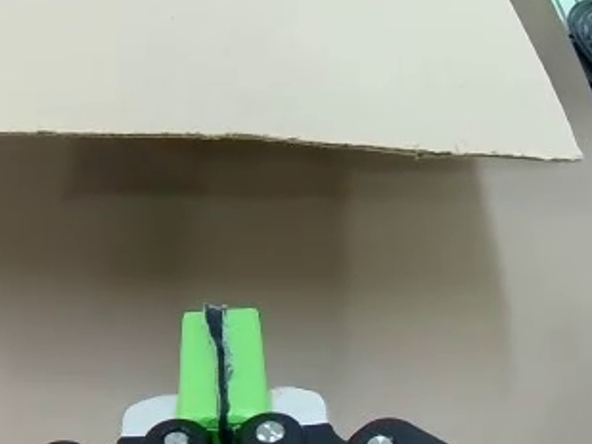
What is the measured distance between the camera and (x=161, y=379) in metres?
0.306

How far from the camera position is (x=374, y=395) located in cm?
31.5

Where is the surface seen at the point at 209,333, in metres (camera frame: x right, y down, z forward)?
(-0.017, 0.023, 0.140)

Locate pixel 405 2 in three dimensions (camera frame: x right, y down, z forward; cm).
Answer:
(5.3, -10.0, 31.0)

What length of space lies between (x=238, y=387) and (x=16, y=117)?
160mm

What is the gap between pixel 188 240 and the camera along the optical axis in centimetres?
35.0

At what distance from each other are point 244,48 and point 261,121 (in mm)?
43

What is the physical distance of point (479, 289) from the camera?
1.155 ft

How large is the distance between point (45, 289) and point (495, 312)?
0.740 ft

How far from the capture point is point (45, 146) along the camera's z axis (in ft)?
1.226

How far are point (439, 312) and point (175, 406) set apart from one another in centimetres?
23.7

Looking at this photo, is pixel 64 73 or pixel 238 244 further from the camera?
pixel 238 244

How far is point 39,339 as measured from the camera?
1.013 ft

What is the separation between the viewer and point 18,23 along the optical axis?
10.72 inches

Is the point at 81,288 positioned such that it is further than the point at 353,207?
No

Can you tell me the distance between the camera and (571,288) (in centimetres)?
35.9

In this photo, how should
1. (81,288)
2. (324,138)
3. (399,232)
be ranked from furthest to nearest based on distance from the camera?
(399,232)
(81,288)
(324,138)

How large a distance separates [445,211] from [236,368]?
26.8cm

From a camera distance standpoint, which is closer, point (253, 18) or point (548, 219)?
point (253, 18)

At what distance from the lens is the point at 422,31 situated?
297 millimetres

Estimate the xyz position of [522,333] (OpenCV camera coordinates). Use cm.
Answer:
(11.6, 5.8, 34.0)

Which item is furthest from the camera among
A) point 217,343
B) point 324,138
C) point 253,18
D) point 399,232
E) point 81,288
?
point 399,232

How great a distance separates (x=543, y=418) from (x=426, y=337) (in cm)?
7.2
